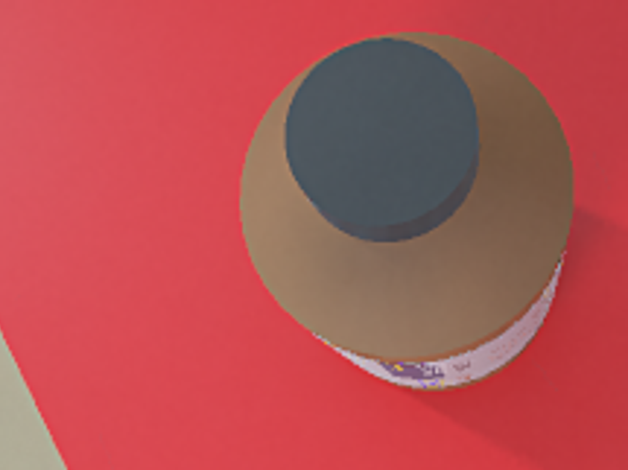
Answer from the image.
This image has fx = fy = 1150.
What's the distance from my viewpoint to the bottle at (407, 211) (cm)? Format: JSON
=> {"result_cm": 17.6}
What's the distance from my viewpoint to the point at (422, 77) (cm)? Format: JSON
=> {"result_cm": 18.0}
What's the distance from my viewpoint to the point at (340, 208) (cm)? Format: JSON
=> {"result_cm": 17.8}
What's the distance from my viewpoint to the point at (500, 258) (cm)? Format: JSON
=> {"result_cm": 20.1}
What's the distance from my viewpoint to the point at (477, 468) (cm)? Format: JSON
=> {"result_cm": 29.3}
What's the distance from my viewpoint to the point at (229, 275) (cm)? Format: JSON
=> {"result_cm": 31.4}
